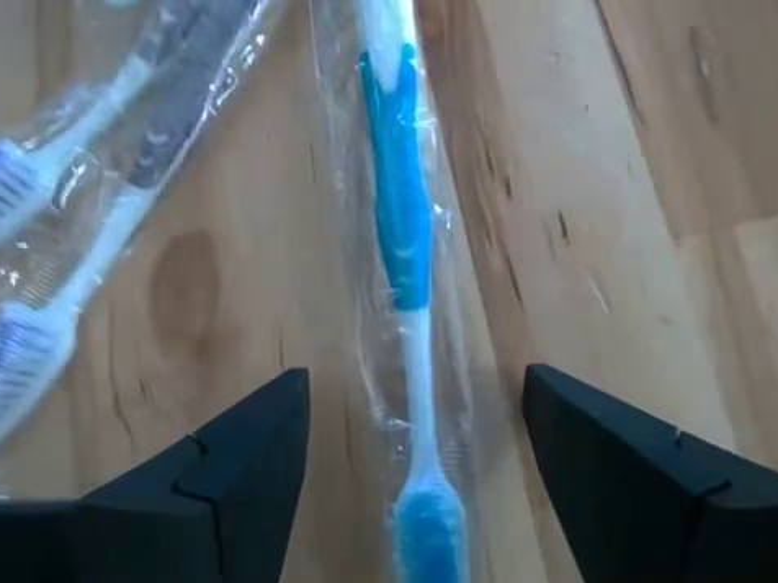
wrist image vertical delta from the tool axis to the toothbrush located at (4, 376): Up by 0.003 meters.
the toothbrush located at (4, 376) offset from gripper (L/R): Left by 0.086 meters.
